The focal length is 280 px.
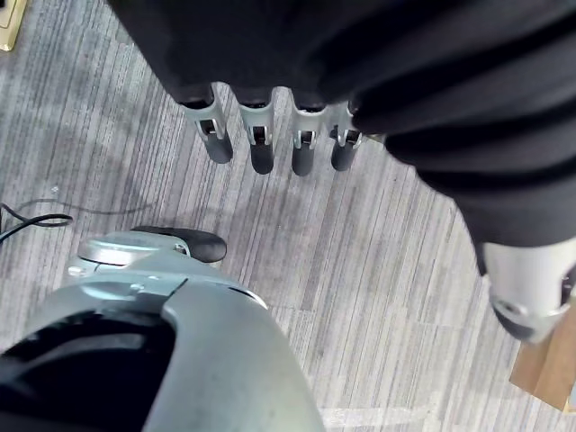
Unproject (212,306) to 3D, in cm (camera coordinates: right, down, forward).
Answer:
(-3.0, 2.8, 10.5)

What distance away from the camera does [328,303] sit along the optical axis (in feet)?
2.429

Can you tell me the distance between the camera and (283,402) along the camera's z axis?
3.30 inches

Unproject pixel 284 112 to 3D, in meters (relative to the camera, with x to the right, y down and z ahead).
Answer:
(-0.021, -0.270, 0.639)

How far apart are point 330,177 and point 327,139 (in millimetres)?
91

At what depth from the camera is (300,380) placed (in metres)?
0.104

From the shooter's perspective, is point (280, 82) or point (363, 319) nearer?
point (280, 82)

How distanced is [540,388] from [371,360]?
0.738 meters

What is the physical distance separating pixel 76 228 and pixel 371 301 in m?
0.712

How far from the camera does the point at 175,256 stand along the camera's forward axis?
234 millimetres

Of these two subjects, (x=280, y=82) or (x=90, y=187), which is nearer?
(x=280, y=82)

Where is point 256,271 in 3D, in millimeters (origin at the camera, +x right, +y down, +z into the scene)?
(-87, 93, 658)

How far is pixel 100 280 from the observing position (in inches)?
3.81

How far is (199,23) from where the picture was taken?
0.066 metres

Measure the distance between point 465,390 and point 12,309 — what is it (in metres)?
1.309

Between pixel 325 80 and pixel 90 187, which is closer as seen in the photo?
pixel 325 80

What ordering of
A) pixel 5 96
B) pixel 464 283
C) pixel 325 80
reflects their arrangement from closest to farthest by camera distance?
pixel 325 80, pixel 5 96, pixel 464 283

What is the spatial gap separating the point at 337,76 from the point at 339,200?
0.666m

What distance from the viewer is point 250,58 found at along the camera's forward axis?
7.3cm

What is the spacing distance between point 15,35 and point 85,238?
1.200 feet

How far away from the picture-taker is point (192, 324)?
91 millimetres

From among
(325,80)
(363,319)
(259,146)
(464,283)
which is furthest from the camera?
(464,283)

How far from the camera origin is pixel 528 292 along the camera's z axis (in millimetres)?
103
